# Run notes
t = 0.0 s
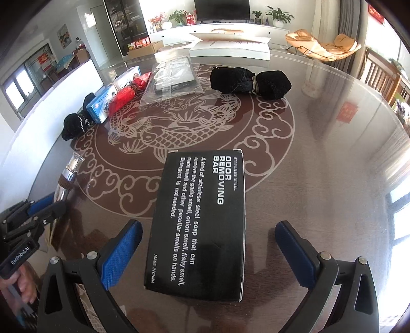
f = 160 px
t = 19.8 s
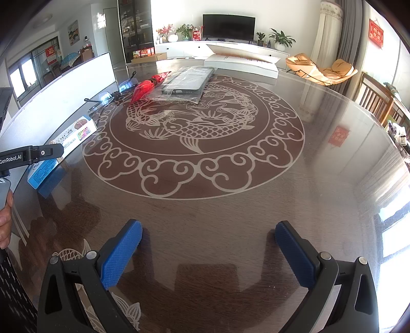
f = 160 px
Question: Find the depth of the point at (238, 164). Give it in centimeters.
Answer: The point at (238, 164) appears at a camera distance of 15.3 centimeters.

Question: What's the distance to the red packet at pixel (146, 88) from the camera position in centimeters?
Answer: Along the camera's viewing axis, the red packet at pixel (146, 88) is 23.3 centimeters out.

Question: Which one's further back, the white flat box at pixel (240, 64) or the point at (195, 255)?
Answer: Comparing how far the white flat box at pixel (240, 64) and the point at (195, 255) are from the camera, the farther is the white flat box at pixel (240, 64).

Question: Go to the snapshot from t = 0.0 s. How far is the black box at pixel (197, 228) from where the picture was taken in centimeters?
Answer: The range from the camera to the black box at pixel (197, 228) is 9.0 centimeters.

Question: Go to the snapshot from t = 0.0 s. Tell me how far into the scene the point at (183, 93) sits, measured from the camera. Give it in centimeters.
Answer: From where the picture was taken, the point at (183, 93) is about 21.3 centimeters away.

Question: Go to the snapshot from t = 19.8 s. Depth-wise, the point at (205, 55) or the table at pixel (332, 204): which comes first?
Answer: Of the point at (205, 55) and the table at pixel (332, 204), the one in front from the camera's view is the table at pixel (332, 204).

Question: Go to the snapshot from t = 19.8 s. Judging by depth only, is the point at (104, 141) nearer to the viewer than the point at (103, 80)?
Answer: yes

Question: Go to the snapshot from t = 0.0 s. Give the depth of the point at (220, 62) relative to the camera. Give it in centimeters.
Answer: In camera coordinates, the point at (220, 62) has a depth of 28.7 centimeters.

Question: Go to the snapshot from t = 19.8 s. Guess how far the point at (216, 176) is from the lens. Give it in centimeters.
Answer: Seen from the camera, the point at (216, 176) lies at a depth of 14.5 centimeters.

